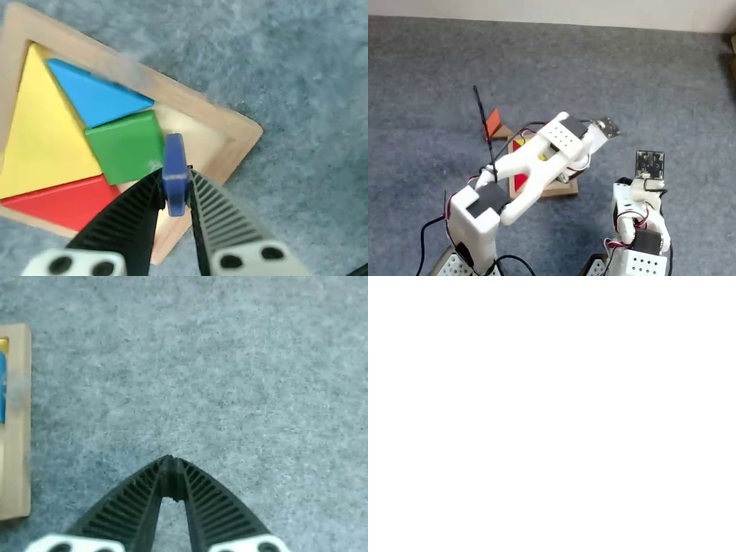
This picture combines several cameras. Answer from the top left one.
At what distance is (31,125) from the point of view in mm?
123

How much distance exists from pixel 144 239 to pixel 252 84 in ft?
0.269

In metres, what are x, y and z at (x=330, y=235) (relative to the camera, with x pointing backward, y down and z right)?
(-0.175, 0.066, 0.099)

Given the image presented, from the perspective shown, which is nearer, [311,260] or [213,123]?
[213,123]

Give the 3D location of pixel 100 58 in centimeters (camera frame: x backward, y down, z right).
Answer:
(-10.9, -3.3, -3.5)

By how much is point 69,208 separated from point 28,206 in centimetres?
2.3

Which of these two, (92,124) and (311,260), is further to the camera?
(311,260)

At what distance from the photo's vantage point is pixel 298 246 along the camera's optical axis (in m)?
0.181

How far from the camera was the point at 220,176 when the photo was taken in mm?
138

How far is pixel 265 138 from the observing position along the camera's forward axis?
137 millimetres

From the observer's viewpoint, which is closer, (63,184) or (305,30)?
(305,30)

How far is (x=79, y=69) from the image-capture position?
113 millimetres

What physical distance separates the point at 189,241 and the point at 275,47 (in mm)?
134

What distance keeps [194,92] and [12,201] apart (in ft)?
0.395

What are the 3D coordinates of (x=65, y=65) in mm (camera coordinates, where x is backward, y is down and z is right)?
(-111, -31, -50)

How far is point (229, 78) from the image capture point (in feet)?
0.396

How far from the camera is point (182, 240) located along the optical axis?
0.586 feet

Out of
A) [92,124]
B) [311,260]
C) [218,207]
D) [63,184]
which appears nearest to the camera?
[218,207]

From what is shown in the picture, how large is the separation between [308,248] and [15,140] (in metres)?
0.193

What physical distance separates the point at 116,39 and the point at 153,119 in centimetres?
3.8

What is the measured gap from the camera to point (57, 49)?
0.351 feet

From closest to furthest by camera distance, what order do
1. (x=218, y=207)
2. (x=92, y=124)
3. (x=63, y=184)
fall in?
(x=218, y=207) → (x=92, y=124) → (x=63, y=184)

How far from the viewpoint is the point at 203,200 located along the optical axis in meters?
0.100
